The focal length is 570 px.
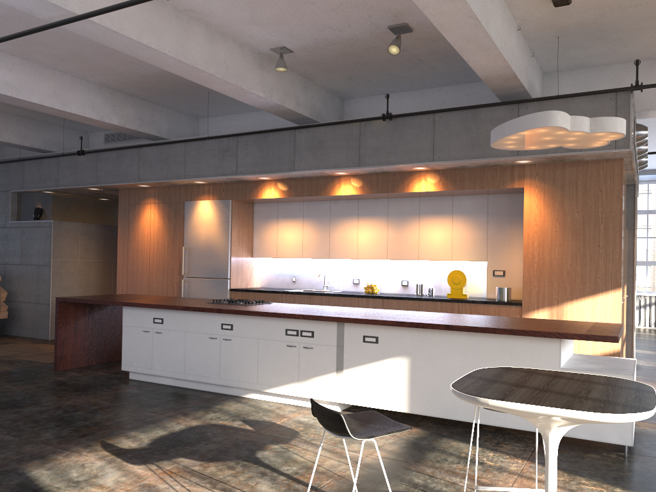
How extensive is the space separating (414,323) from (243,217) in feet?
15.9

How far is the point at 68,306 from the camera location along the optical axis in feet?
24.6

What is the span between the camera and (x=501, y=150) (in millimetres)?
6491

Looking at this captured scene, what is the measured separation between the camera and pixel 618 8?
5418mm

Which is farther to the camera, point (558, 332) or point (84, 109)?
point (84, 109)

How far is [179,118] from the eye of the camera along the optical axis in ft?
31.4

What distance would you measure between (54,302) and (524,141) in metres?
8.74

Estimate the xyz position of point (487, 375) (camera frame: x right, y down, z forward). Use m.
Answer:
(0.66, 0.57, 2.77)

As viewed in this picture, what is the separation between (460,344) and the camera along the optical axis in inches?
197

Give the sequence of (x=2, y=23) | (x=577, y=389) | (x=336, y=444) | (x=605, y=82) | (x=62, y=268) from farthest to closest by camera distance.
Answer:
(x=62, y=268), (x=605, y=82), (x=2, y=23), (x=336, y=444), (x=577, y=389)

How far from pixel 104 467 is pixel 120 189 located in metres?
7.04

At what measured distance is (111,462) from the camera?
411cm

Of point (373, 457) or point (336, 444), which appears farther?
point (336, 444)

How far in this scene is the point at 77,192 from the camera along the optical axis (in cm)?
1072

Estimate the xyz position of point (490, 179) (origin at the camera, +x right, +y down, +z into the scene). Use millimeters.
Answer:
(1715, -985, 7040)

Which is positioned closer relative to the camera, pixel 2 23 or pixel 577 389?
pixel 577 389

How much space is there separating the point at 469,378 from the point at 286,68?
16.4ft

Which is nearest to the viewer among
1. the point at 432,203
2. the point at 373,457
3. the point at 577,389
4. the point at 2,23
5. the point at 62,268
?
the point at 577,389

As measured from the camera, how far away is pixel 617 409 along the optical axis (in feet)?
7.09

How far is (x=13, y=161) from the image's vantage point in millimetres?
10555

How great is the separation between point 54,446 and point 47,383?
2.54 m

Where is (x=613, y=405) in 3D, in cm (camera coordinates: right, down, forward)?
(102, 57, 222)

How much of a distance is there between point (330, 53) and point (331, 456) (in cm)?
462
